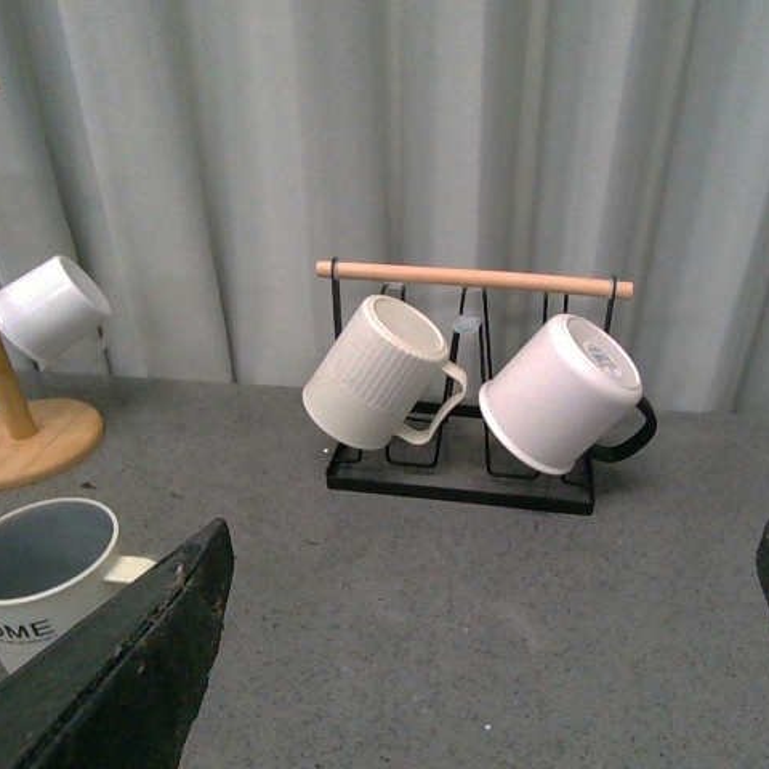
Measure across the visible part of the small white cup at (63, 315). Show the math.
True size ≈ 8.4 cm
Endpoints: (12, 345), (102, 293)
Size in the image = √((102 − 12)² + (345 − 293)²) = 104 px
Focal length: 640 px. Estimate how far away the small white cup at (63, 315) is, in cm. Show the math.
Distance from the camera = focal length × true size / size in the image = 640 × 8.4 / 104 = 51.7 cm
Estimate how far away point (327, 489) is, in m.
0.549
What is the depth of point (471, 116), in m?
0.542
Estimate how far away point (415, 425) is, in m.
0.551
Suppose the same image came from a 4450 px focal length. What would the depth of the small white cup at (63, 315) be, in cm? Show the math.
Distance from the camera = focal length × true size / size in the image = 4450 × 8.4 / 104 = 359.4 cm
